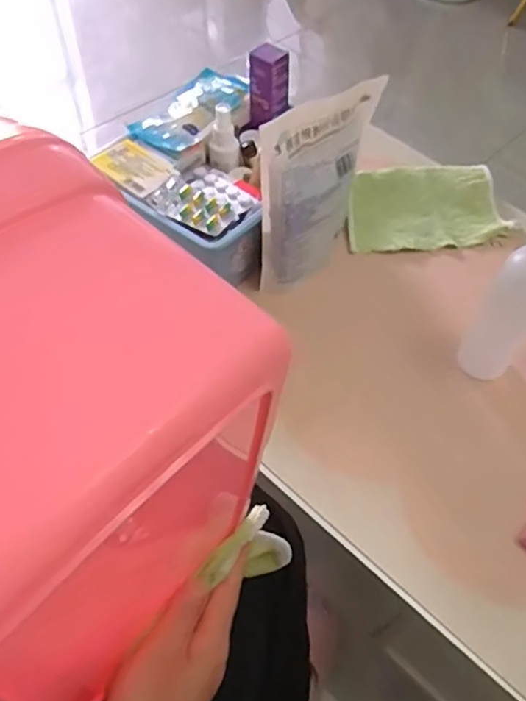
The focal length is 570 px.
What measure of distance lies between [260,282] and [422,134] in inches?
53.70

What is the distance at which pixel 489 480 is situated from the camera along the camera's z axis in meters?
0.64

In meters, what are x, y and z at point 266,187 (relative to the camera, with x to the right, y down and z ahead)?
(0.005, -0.174, 0.638)

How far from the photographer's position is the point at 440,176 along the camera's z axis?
2.950ft

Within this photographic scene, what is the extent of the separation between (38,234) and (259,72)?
663 mm

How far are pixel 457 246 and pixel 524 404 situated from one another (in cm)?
27.4

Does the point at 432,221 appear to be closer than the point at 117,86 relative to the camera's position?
Yes

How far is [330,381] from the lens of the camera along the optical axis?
0.72 m

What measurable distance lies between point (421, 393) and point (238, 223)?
0.31 m

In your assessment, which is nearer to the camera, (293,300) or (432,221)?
(293,300)

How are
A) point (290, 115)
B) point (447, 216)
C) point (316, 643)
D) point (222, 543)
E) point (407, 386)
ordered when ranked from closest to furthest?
point (222, 543)
point (290, 115)
point (407, 386)
point (316, 643)
point (447, 216)

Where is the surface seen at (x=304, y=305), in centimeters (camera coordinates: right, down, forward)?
(5.5, -5.8, 76.2)

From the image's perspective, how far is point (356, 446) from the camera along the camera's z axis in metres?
0.68

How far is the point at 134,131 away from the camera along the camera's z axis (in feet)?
2.61

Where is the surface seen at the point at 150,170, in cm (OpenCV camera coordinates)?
(-13.8, -22.1, 73.8)

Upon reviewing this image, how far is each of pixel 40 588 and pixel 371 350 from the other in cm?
61.6

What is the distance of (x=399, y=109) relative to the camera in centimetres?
191.1

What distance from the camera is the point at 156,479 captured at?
191 mm

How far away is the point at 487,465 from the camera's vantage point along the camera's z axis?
25.71 inches

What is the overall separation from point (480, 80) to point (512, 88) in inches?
5.09

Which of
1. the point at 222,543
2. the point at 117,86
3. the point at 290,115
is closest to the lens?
the point at 222,543

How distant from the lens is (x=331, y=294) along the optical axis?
2.518 ft
